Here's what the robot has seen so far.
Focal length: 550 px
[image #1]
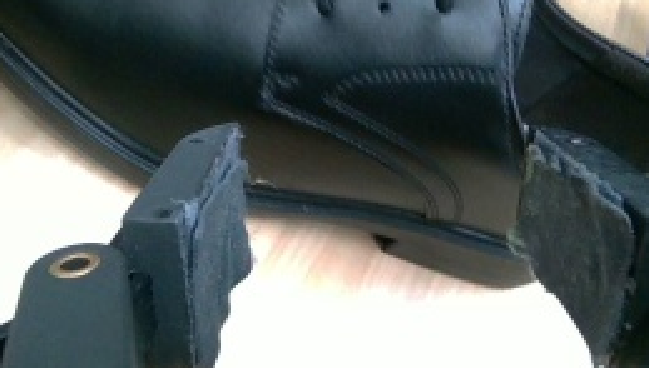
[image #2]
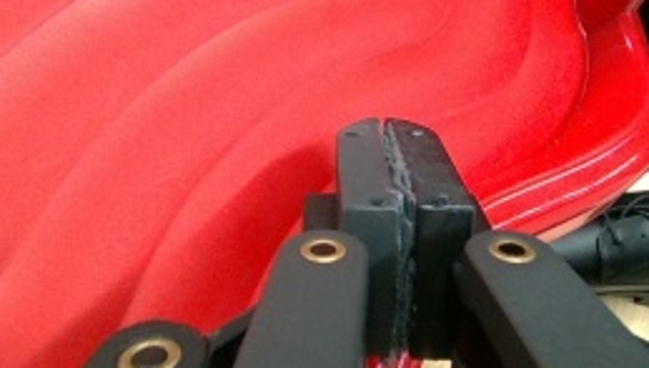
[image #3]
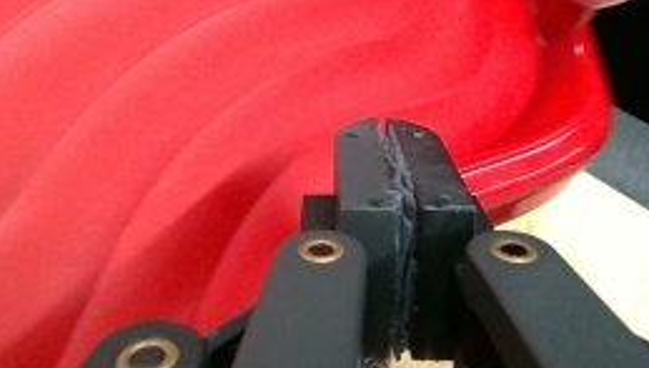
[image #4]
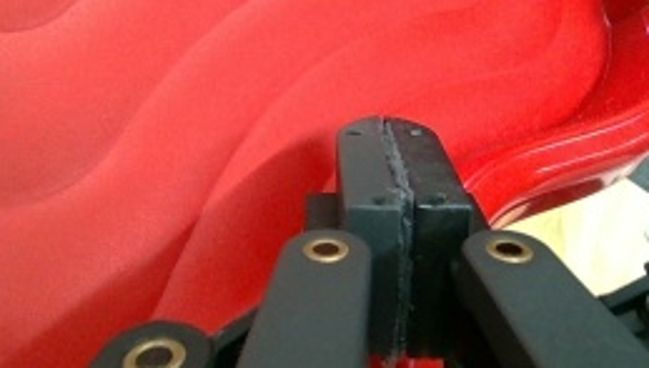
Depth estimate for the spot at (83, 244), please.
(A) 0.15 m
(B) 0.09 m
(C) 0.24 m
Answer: B
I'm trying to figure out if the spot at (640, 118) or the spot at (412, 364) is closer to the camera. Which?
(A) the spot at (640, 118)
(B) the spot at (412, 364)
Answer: B
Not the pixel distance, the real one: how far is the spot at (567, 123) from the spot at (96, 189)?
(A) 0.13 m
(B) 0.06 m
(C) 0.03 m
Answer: A
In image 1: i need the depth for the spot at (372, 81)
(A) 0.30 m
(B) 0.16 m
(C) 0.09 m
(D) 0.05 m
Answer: B
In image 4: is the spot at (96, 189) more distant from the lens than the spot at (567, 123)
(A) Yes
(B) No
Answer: B
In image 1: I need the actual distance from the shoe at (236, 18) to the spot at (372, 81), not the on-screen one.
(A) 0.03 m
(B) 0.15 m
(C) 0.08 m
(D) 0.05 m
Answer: D
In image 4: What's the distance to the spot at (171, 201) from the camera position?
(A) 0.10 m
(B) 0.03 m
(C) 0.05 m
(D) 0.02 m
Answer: A
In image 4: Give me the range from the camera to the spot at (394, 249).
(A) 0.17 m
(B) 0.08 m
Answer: B
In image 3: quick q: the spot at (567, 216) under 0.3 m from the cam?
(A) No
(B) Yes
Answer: A
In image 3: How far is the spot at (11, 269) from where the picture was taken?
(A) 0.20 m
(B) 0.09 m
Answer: B
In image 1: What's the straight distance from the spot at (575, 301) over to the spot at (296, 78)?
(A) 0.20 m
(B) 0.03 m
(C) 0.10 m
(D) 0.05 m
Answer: C
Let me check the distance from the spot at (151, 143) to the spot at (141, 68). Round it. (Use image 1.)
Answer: 0.03 m
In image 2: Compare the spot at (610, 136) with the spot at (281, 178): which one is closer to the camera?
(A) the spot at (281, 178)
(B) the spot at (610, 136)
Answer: A
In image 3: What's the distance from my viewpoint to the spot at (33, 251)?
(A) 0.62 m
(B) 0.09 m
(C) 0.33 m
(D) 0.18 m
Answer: B
